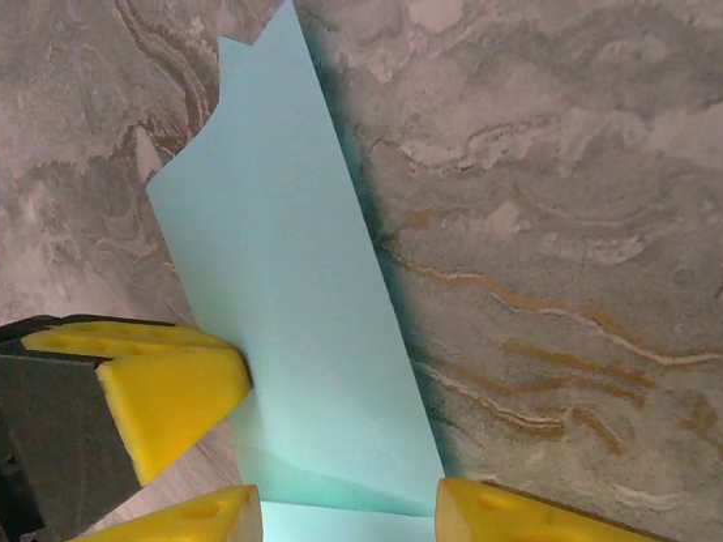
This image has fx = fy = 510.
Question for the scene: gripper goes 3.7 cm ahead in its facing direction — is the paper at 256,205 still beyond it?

yep

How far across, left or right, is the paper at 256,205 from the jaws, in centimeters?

left 2.3

